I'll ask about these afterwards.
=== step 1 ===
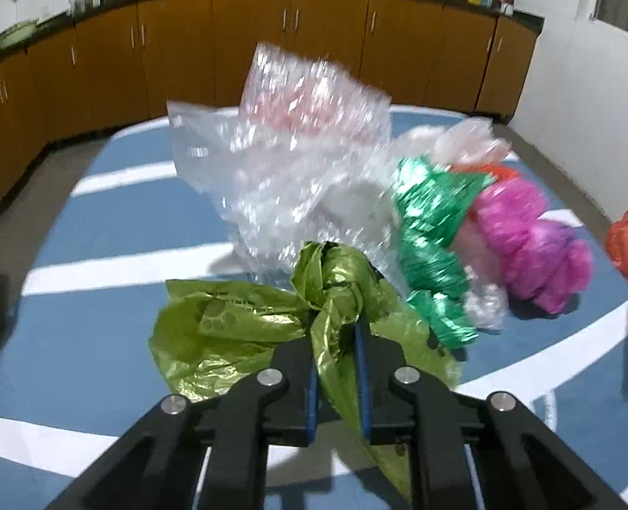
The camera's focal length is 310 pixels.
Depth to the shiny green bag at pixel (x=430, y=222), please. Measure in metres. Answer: ~0.18 m
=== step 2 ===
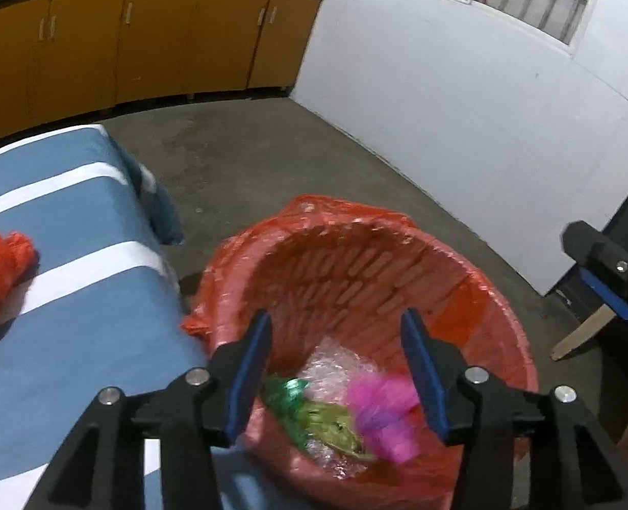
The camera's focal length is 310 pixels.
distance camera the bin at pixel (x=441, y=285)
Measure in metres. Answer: ~0.33 m
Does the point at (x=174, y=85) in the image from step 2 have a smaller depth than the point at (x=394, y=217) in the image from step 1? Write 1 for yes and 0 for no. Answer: 0
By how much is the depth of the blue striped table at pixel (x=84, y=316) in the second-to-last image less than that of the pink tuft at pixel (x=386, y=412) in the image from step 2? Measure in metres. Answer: 0.17 m
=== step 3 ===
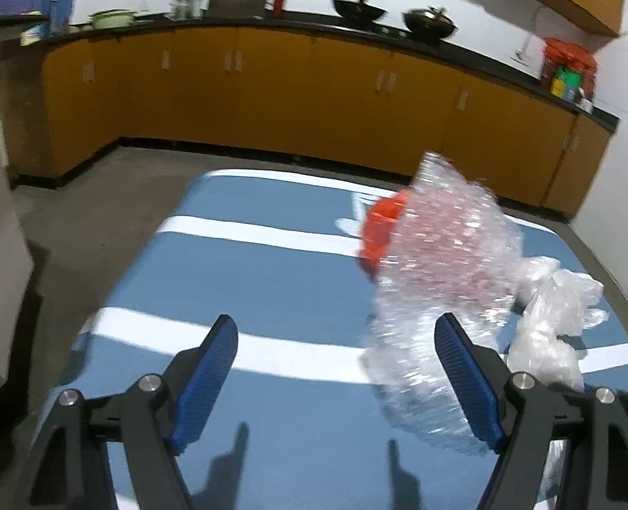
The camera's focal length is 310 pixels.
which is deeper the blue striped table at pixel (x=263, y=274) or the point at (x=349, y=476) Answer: The blue striped table at pixel (x=263, y=274)
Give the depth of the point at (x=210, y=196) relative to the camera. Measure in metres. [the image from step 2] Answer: ~1.07 m
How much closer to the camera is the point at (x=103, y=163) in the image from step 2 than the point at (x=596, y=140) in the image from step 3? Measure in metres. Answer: 0.99 m
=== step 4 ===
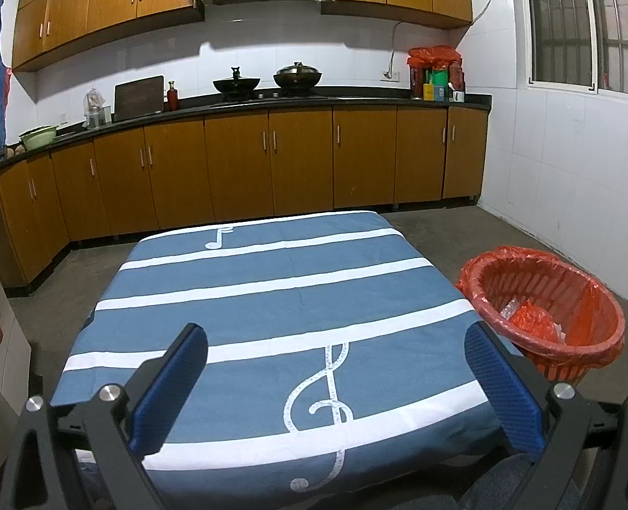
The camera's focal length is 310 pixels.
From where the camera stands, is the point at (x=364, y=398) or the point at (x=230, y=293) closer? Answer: The point at (x=364, y=398)
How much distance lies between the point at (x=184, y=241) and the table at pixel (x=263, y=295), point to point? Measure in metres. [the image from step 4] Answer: ~0.28 m
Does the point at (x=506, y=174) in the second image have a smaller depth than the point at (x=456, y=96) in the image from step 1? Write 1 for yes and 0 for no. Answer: 1
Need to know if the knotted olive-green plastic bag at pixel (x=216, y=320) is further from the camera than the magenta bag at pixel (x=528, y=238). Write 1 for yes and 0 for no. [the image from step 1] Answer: 0
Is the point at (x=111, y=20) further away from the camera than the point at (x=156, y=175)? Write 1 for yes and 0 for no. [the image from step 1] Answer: 1
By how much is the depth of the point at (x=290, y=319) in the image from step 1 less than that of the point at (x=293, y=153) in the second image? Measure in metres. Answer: 1.31 m
